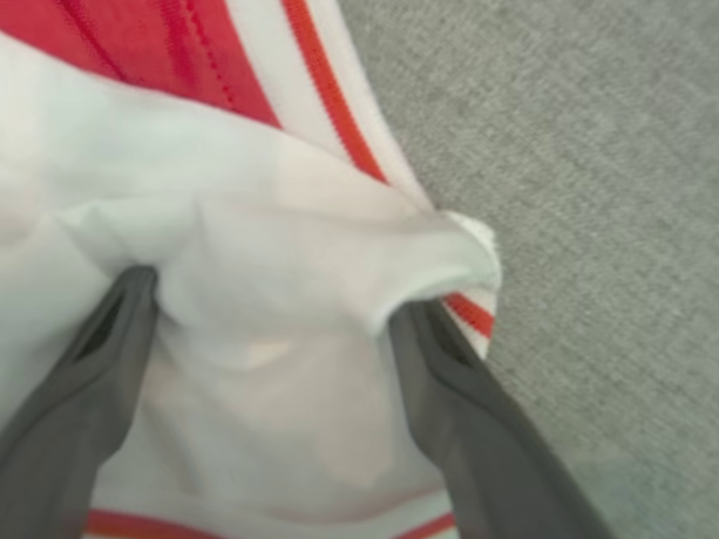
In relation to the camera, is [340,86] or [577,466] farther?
[577,466]

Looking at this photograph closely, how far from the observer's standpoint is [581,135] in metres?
0.100

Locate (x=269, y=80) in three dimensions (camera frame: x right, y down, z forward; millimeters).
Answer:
(-14, -29, 86)

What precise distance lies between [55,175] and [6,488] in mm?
47

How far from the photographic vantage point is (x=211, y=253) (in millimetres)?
89

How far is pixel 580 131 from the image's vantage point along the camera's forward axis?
100 millimetres

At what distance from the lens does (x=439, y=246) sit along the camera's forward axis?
0.094m

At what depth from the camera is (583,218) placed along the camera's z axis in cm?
10.4

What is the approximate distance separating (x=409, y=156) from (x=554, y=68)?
0.027m

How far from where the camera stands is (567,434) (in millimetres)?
113

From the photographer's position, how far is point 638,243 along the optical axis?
10.7 centimetres

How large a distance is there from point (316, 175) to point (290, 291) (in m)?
0.019

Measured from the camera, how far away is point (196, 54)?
0.274ft

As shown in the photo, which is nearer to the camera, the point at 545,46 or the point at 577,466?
the point at 545,46

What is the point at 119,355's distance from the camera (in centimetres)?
8.2

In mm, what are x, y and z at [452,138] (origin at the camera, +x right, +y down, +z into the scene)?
(14, -21, 95)

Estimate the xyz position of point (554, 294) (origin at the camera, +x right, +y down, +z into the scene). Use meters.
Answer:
(0.032, 0.004, 0.106)

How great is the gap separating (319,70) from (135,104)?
0.095 feet

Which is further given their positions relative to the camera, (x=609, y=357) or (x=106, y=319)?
(x=609, y=357)

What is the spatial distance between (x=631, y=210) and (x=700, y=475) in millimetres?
54

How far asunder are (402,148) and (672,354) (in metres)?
0.062
